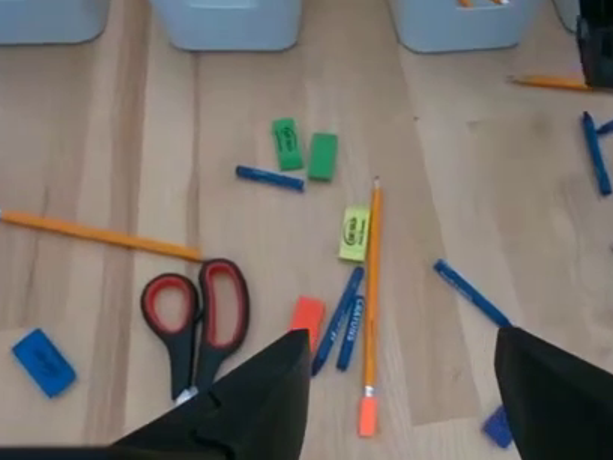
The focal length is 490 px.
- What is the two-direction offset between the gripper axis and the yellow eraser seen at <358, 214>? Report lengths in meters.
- Left by 0.009 meters; down by 0.042 meters.
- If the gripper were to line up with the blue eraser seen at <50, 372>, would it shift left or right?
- Left.
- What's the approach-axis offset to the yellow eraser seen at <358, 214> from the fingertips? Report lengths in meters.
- Approx. 0.276 meters.
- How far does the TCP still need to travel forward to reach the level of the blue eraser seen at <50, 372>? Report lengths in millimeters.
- Approx. 177 millimeters.
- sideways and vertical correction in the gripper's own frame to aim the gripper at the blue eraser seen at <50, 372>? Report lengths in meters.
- Left by 0.212 meters; down by 0.123 meters.
